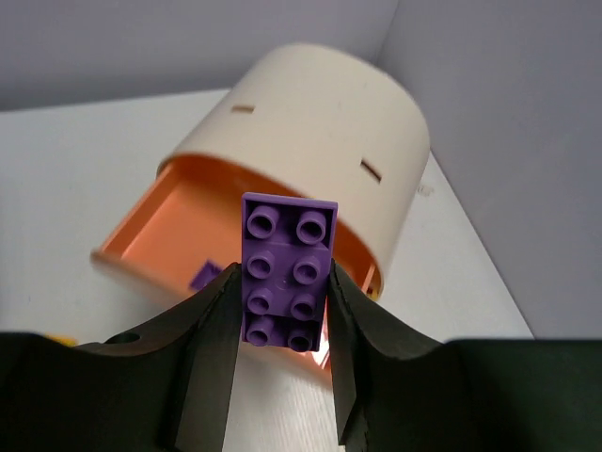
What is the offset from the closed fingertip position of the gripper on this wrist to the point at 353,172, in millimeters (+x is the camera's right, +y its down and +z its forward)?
(45, -61, 129)

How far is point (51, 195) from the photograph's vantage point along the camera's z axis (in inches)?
19.57

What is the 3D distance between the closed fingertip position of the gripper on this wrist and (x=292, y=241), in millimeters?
28

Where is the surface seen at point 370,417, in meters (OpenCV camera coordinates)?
(0.012, 0.031, 0.062)

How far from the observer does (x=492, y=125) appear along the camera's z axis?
0.509 m

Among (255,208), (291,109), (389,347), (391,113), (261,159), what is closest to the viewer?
(389,347)

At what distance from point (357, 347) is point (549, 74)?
487mm

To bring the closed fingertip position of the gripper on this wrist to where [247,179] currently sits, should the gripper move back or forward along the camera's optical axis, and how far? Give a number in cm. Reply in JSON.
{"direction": "forward", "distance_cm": 13.1}

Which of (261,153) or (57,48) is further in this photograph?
(57,48)

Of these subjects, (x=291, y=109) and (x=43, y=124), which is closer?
(x=291, y=109)

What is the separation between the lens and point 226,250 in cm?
30.4

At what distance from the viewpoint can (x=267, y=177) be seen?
25.7 centimetres

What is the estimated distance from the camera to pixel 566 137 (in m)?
0.415

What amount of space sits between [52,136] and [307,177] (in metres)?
0.479

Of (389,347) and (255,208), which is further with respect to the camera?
(255,208)

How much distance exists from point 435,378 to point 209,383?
0.065 m

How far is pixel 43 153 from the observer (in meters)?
0.525

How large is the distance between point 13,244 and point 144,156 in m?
0.202

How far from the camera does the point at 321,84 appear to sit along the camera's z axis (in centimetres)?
30.9

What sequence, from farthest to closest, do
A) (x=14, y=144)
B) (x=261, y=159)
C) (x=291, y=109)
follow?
(x=14, y=144)
(x=291, y=109)
(x=261, y=159)

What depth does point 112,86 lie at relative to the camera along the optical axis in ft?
1.996

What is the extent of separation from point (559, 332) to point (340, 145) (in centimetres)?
40.8

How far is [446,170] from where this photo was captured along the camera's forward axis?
2.029ft

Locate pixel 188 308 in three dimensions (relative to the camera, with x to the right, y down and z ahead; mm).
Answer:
(-30, 20, 96)

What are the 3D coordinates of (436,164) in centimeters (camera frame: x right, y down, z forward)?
(23.2, -11.5, 62.9)

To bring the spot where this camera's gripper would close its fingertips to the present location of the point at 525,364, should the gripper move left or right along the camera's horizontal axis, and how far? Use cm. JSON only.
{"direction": "right", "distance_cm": 2.6}
